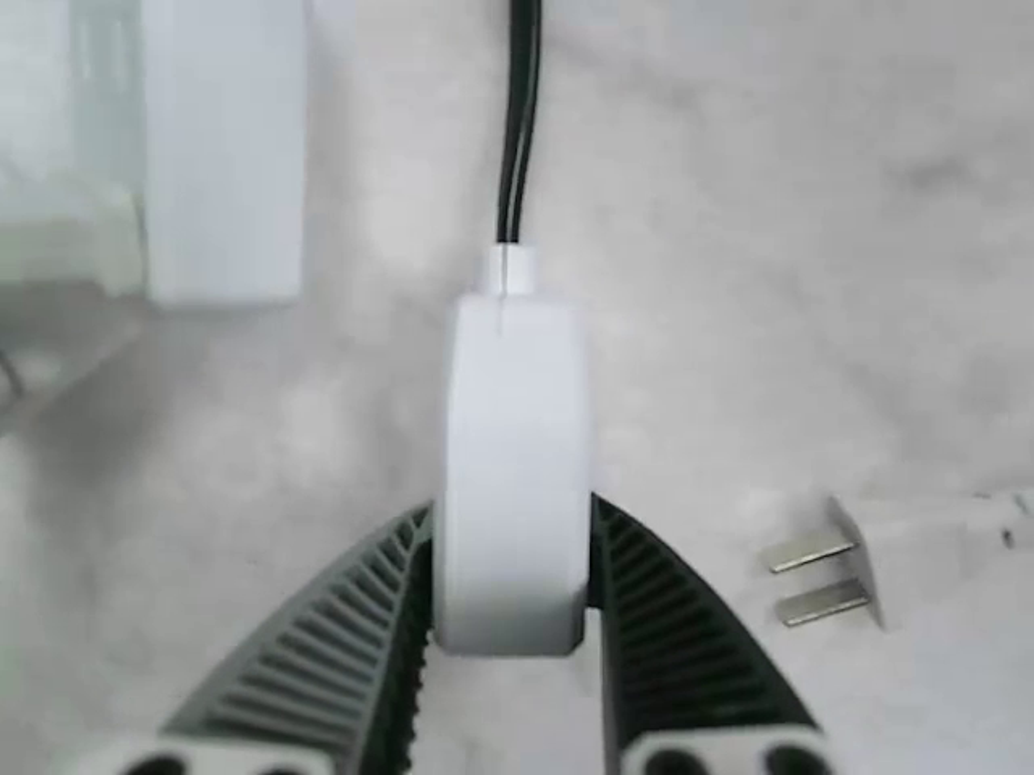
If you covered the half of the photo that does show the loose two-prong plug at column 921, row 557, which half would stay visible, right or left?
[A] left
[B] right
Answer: A
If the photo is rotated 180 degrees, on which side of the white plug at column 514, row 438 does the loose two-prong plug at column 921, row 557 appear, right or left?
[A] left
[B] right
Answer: A
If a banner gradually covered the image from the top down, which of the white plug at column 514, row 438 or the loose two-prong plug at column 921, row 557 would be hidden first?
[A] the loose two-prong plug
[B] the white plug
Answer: B
